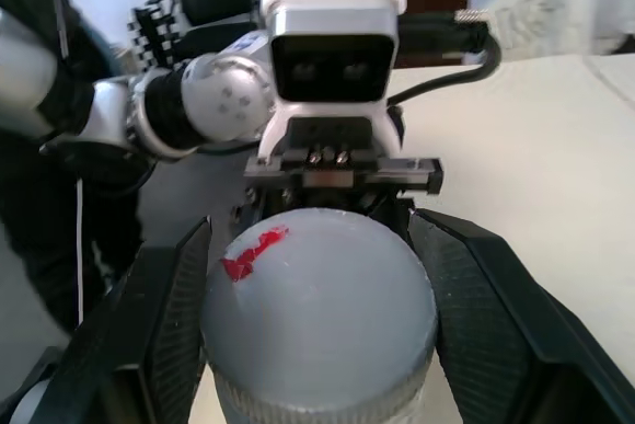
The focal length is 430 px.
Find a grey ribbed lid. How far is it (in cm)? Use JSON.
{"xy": [320, 335], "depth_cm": 7.7}
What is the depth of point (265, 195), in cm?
16.4
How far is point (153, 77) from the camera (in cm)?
32.9
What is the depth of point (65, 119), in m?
0.309
